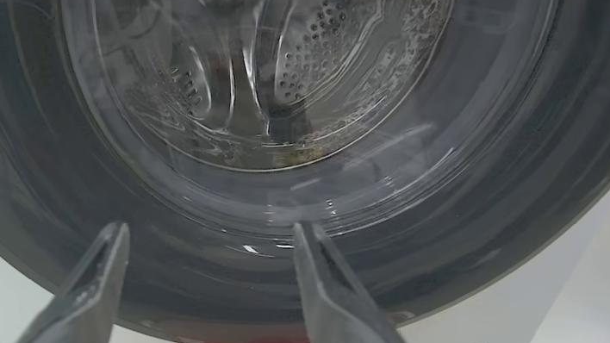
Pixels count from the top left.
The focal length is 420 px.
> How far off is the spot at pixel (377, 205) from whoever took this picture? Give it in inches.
Approximately 14.2 in
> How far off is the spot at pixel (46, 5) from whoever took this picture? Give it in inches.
Approximately 8.4 in
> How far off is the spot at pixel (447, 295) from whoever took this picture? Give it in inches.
Approximately 15.1 in
